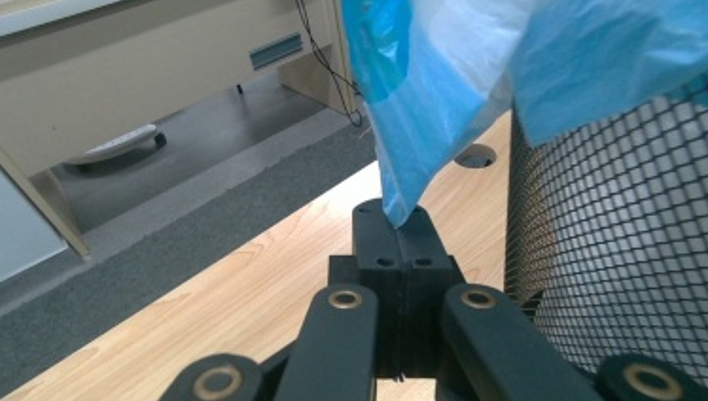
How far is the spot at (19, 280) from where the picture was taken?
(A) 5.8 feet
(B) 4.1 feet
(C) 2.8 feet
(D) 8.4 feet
B
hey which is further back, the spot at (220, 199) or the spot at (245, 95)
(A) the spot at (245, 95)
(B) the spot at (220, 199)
A
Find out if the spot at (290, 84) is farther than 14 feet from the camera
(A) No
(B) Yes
A
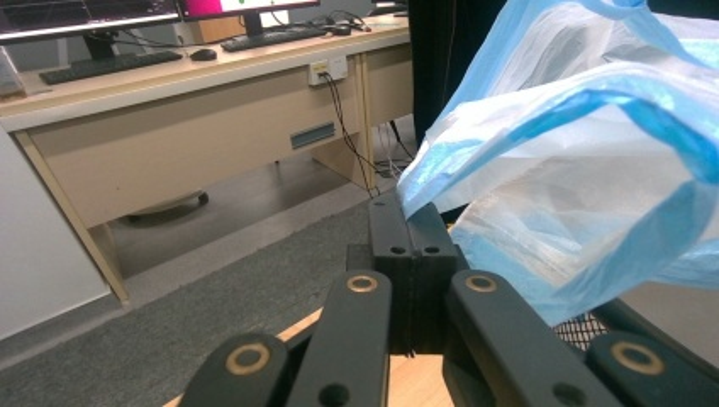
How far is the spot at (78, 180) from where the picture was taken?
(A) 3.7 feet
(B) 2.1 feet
A
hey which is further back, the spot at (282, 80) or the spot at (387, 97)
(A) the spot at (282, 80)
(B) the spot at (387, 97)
B
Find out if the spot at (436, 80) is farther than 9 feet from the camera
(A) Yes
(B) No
B
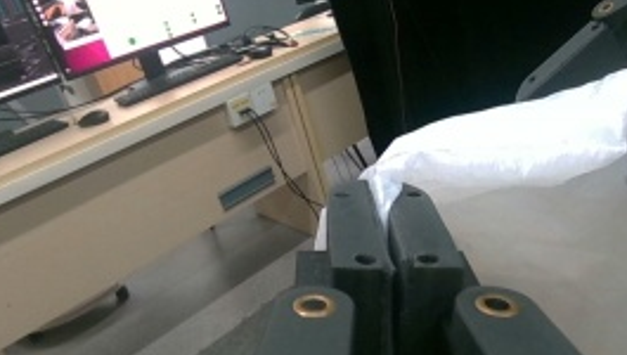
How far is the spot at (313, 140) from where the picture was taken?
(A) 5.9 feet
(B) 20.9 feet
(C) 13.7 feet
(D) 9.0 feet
A
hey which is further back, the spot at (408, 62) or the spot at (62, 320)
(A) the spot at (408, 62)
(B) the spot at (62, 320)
B
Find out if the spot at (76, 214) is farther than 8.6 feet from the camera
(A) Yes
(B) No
B
